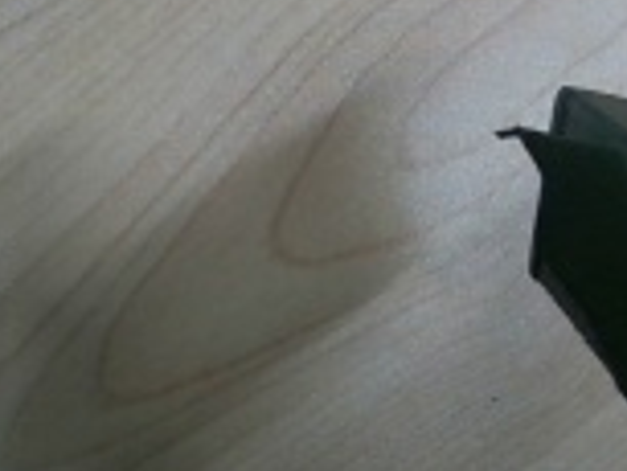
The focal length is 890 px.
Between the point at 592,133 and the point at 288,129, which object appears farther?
the point at 288,129

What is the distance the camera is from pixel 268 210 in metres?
0.122

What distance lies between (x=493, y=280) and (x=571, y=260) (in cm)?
3.3

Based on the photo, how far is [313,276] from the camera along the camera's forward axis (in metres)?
0.124

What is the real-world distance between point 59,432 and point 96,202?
3.1 centimetres

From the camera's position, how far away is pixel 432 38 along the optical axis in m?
0.126

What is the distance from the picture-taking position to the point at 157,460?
0.120m

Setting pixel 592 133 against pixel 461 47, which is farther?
pixel 461 47

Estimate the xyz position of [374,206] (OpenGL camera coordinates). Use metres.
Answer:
(0.008, 0.004, -0.126)

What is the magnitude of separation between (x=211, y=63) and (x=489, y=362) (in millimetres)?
58

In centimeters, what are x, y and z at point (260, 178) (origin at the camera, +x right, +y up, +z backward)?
(-0.8, 0.8, -12.1)

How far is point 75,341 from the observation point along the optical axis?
4.58 inches

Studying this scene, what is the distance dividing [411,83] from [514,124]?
16 millimetres

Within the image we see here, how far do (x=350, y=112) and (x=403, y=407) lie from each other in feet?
0.137

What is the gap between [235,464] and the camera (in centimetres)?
12.3

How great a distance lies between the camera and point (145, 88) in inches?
4.57

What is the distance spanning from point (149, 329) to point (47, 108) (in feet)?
0.106

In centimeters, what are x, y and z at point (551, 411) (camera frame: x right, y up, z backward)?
(3.3, -2.5, -13.5)

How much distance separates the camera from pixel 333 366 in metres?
0.126

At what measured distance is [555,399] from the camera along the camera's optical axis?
135 millimetres
